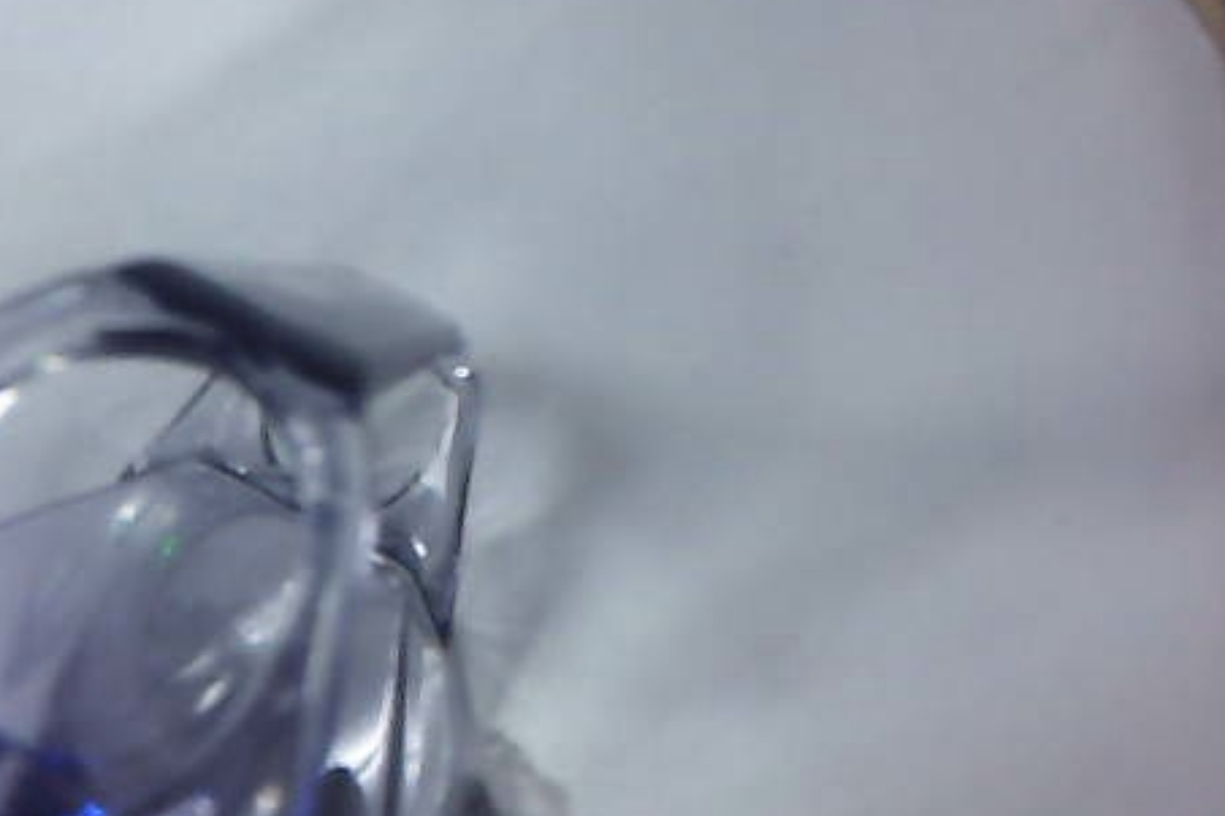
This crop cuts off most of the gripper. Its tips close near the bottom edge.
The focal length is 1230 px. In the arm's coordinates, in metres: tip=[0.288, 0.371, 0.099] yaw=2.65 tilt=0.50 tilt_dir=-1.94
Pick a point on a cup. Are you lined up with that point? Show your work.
Cup: at (117, 551)
Spot straight below the gripper: (483, 565)
Error right in the picture ≈ -0.048 m
Error up in the picture ≈ 0.000 m
Picture right, in the arm's axes = (cos(yaw), sin(yaw)) = (cos(2.65), sin(2.65)) = (-0.882, 0.472)
Picture up, in the arm's axes = (-sin(yaw), cos(yaw)) = (-0.472, -0.882)
Move = error right × picture right + error up × picture up = -0.048 × (-0.882, 0.472) + 0.000 × (-0.472, -0.882) = (0.042, -0.023) m
Target = tip + move = (0.288, 0.371) + (0.042, -0.023) = (0.330, 0.348) m
Length of the move = √(0.042² + (-0.023)²) = 0.048 m
Lined up (within 0.02 m)? 0.048 ≥ 0.02, so no
